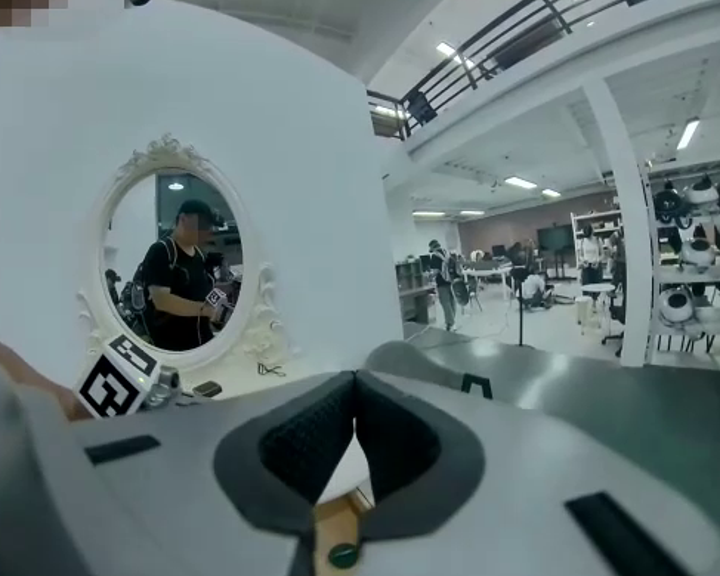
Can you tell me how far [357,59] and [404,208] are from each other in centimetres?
327.4

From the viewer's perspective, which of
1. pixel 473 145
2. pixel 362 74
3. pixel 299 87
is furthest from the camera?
pixel 362 74

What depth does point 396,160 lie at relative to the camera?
306.5cm

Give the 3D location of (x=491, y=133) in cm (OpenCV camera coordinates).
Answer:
(147.9, -167.5, 192.5)

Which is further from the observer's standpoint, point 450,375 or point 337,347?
point 450,375

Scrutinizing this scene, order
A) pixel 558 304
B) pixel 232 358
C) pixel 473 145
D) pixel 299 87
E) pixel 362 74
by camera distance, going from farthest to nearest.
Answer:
1. pixel 558 304
2. pixel 362 74
3. pixel 473 145
4. pixel 299 87
5. pixel 232 358

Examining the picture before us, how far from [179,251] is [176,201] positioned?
15.6 centimetres

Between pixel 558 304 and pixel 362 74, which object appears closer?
pixel 362 74

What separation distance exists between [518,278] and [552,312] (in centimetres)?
213.0

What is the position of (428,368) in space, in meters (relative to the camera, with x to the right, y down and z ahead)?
(0.297, 0.357, 0.946)

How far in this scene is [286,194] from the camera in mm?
690

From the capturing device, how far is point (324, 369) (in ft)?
2.587

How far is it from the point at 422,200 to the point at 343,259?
4.956 metres

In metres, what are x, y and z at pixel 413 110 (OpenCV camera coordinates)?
(0.840, -2.721, 2.772)

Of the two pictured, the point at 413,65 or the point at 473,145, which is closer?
the point at 473,145

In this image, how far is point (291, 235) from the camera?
71.0 cm

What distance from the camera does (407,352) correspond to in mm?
951

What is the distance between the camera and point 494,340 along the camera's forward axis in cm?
292.1

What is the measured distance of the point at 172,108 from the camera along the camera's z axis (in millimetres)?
448

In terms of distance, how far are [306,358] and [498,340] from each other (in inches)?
125.39

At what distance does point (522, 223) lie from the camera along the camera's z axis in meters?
5.376

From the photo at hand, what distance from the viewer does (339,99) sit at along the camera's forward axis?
31.08 inches

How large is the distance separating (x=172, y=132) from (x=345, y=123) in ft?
2.202
